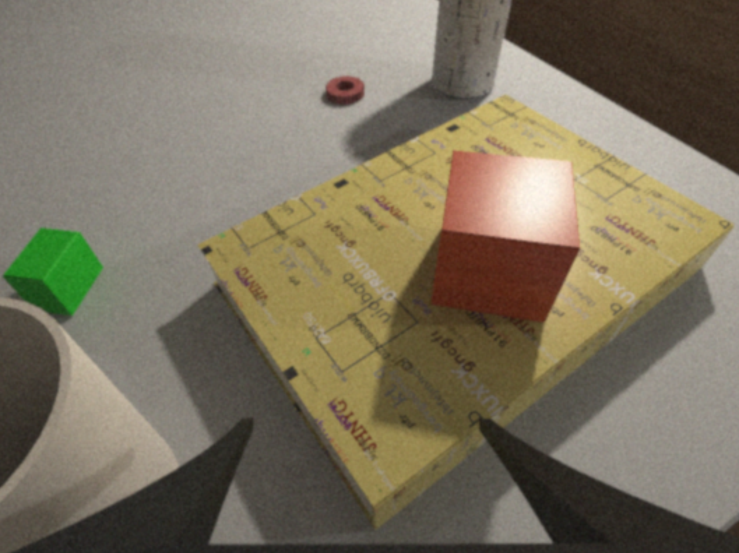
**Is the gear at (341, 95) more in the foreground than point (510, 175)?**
nope

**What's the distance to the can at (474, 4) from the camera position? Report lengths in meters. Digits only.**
0.348

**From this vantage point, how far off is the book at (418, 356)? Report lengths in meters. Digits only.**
0.223

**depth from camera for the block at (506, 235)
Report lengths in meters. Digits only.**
0.197

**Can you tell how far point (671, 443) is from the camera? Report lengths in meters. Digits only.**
0.236

